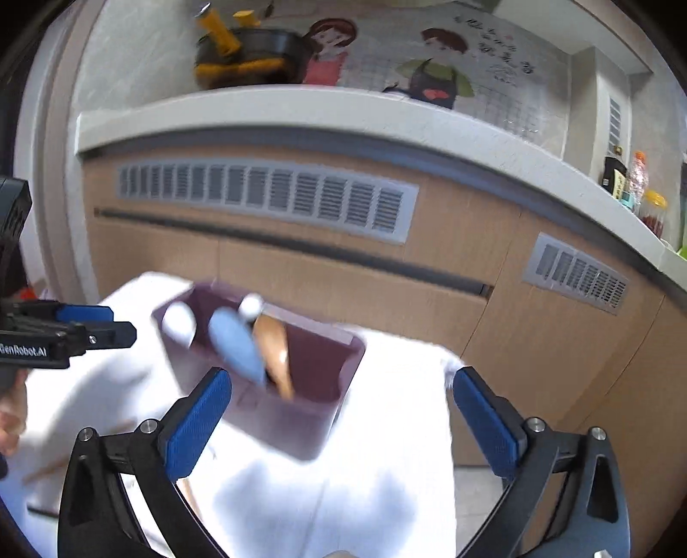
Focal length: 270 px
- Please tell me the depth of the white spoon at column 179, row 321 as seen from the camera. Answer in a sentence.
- The range from the camera to the white spoon at column 179, row 321 is 21.2 centimeters.
